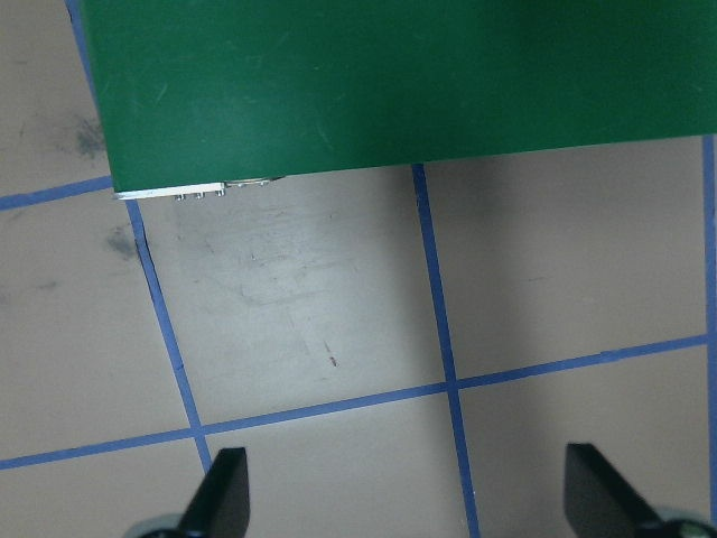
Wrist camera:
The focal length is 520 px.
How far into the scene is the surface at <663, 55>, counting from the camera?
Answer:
354 mm
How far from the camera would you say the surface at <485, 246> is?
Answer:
448 mm
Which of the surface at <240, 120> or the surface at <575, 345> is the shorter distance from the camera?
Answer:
The surface at <240, 120>
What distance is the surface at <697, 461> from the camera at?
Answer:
502 mm
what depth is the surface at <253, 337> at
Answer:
463 mm
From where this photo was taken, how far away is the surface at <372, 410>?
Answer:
482 mm
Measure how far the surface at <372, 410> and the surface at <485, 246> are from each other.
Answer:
183 mm
